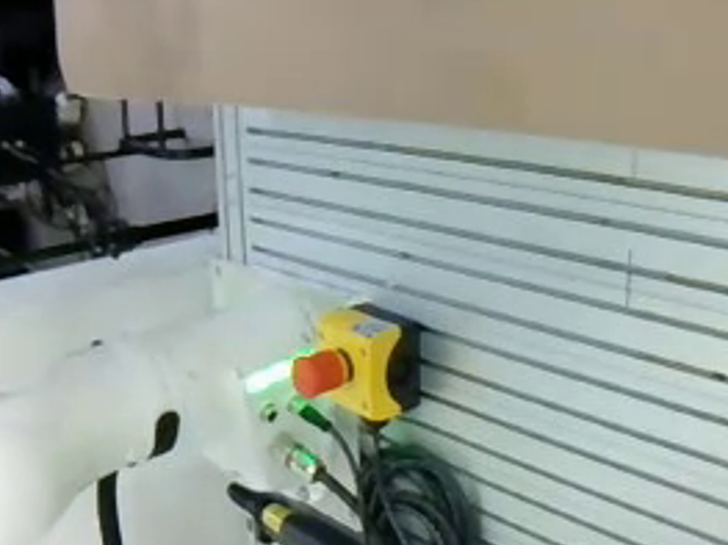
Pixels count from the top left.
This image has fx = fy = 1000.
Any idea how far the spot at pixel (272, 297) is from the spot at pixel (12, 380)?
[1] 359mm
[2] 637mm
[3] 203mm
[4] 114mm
[1]

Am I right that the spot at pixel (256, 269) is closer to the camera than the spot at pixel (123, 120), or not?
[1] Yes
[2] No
[1]

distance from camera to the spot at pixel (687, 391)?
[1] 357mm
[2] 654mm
[2]

